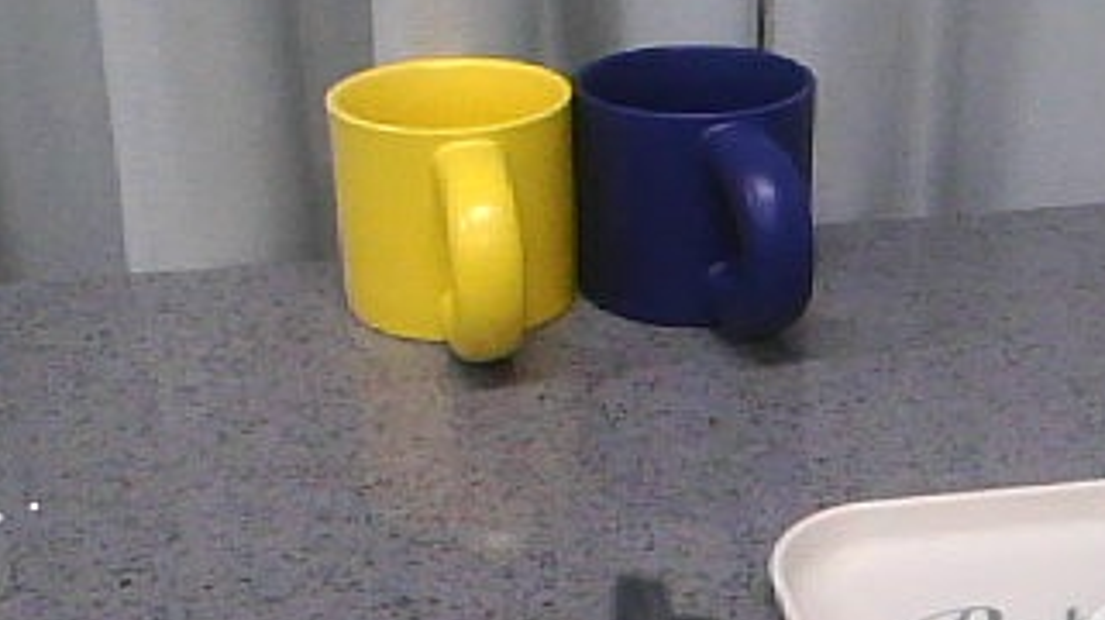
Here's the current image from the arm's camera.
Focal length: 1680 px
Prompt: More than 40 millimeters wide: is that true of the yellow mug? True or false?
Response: True.

